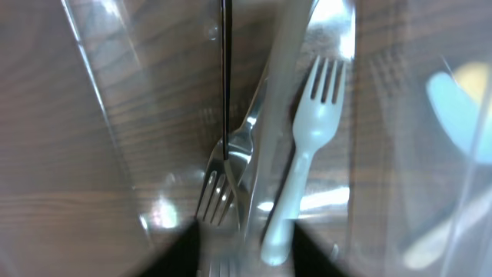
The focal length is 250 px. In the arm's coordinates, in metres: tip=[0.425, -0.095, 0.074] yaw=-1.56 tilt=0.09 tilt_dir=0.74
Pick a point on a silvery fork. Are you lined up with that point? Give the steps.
Silvery fork: at (230, 165)
Where the gripper would land: (253, 145)
Error right in the image ≈ -0.015 m
Error up in the image ≈ -0.017 m
Image right, in the arm's axes = (cos(yaw), sin(yaw)) = (cos(-1.56), sin(-1.56)) = (0.011, -1.000)
Image up, in the arm's axes = (-sin(yaw), cos(yaw)) = (1.000, 0.011)
Move = error right × image right + error up × image up = -0.015 × (0.011, -1.000) + (-0.017) × (1.000, 0.011) = (-0.017, 0.015) m
Target = tip + move = (0.425, -0.095) + (-0.017, 0.015) = (0.408, -0.080) m
Length of the move = √((-0.017)² + 0.015²) = 0.023 m
Lined up (within 0.02 m)? 0.023 ≥ 0.02, so no
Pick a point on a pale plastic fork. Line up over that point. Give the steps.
Pale plastic fork: at (307, 147)
Where the gripper would land: (253, 145)
Error right in the image ≈ 0.035 m
Error up in the image ≈ 0.004 m
Image right, in the arm's axes = (cos(yaw), sin(yaw)) = (cos(-1.56), sin(-1.56)) = (0.011, -1.000)
Image up, in the arm's axes = (-sin(yaw), cos(yaw)) = (1.000, 0.011)
Move = error right × image right + error up × image up = 0.035 × (0.011, -1.000) + 0.004 × (1.000, 0.011) = (0.004, -0.035) m
Target = tip + move = (0.425, -0.095) + (0.004, -0.035) = (0.429, -0.130) m
Length of the move = √(0.004² + (-0.035)²) = 0.035 m
Lined up before moving (within 0.02 m)? 0.035 ≥ 0.02, so no
